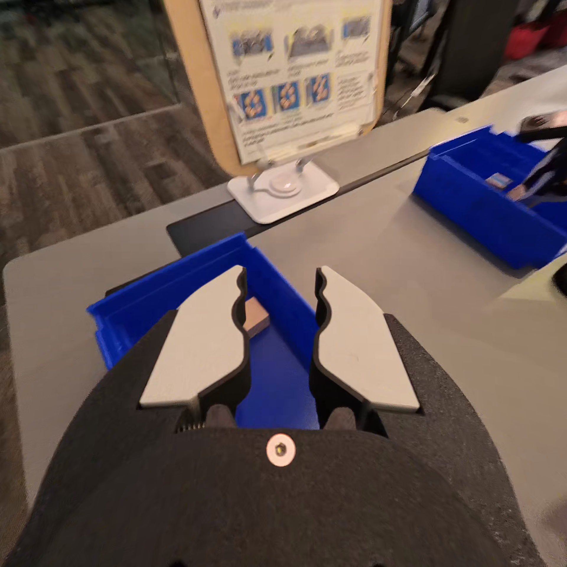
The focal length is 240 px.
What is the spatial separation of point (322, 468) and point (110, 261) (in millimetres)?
509

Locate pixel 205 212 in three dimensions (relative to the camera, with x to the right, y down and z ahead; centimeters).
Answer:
(-16.6, -15.2, 50.8)

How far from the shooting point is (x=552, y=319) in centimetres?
40.1

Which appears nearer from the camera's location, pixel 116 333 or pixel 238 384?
pixel 238 384

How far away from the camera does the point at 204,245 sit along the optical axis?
0.460m

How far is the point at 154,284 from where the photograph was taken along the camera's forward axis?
30.9 centimetres

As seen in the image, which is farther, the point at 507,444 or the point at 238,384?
the point at 507,444

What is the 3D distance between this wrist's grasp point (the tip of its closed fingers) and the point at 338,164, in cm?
57.8

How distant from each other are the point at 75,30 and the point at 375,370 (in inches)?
228.45

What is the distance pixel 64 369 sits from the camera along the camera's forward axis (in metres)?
0.334

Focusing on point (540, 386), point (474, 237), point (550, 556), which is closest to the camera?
point (550, 556)

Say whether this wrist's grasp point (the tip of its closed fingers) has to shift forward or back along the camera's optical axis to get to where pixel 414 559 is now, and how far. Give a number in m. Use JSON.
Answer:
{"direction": "back", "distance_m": 0.107}

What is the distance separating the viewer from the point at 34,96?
7.677ft

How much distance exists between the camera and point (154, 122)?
210.8cm

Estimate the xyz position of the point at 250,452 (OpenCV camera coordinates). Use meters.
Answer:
(-0.007, 0.035, 0.049)

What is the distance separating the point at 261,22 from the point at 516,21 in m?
5.080

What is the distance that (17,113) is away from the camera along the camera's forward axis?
2.157 metres

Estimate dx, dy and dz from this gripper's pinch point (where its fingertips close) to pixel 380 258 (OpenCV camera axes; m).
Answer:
(0.188, -0.040, 0.314)

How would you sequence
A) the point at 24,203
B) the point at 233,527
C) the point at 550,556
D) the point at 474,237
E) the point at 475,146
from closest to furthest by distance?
the point at 233,527 → the point at 550,556 → the point at 474,237 → the point at 475,146 → the point at 24,203

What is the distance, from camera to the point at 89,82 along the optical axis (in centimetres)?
253.2

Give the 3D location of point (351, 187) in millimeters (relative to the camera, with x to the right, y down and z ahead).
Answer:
(162, -230, 570)

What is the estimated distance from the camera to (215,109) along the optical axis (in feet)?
1.029

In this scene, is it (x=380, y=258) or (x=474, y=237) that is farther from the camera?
(x=474, y=237)

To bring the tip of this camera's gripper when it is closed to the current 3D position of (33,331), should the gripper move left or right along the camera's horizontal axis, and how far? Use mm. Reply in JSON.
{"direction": "left", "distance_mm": 377}

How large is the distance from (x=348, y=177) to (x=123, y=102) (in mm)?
2841

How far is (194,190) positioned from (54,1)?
5295mm

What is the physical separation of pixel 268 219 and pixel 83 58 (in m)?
4.270
